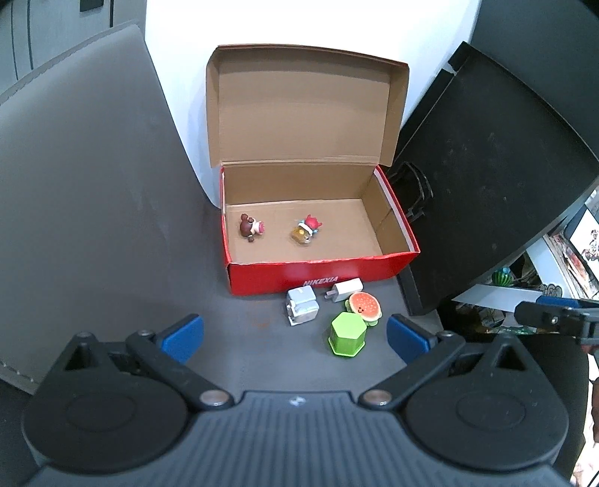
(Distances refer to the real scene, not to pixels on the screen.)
### I'd like to know the distance between the spot at [288, 223] and the spot at [373, 112]. Roughly is fine. Don't use digits.
twenty-seven centimetres

### Q: distance between the spot at [236, 468] and the spot at [324, 372]? Roughly is fine. Don't use digits.
forty centimetres

### Please determine how far apart the spot at [352, 145] and the spot at [381, 317] are. Roughly is fine. Don't use digits.
thirty-one centimetres

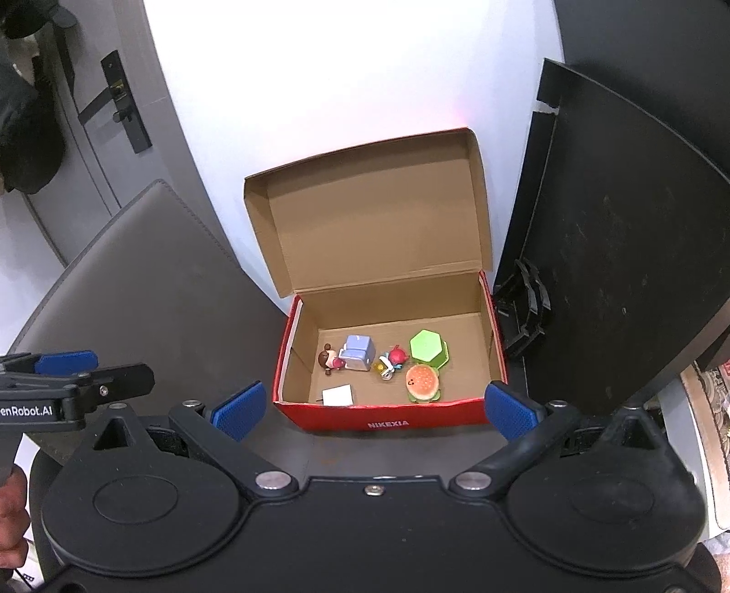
### I'd like to know the distance between the spot at [580, 284] and the spot at [212, 93]. Roughly is fine. Don't use digits.
fifty-four centimetres

### Q: distance between the spot at [286, 112] and the spot at [135, 271]? Roughly is fine. Don't use digits.
twenty-nine centimetres

### Please determine how far apart the spot at [423, 349] and the spot at [171, 314] are. Roughly is fine. Don't use digits.
thirty-five centimetres

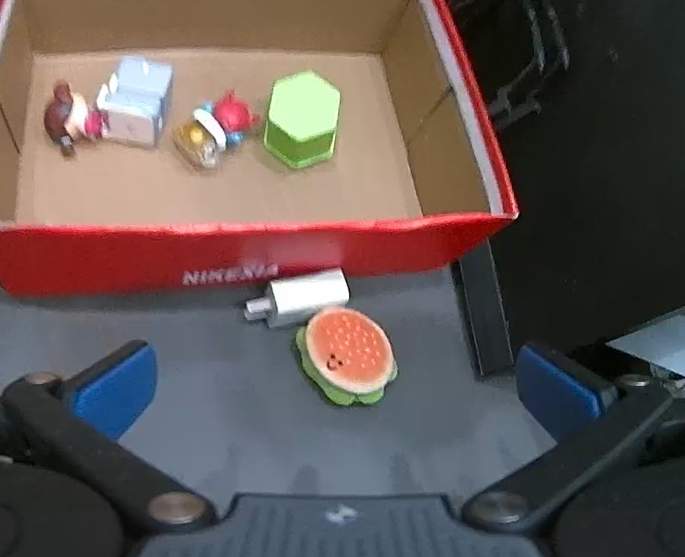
### I'd like to know the distance between the spot at [346, 417] and the spot at [369, 120]. Roughly is fine. Don't use digits.
twenty-two centimetres

### Q: distance between the spot at [406, 94] and the spot at [496, 543]? Roughly is fine. Don't use digits.
thirty-eight centimetres

### Please determine how far apart the spot at [96, 556] and the spot at [291, 455] are. Roughly is fine. Don't use digits.
twenty-eight centimetres

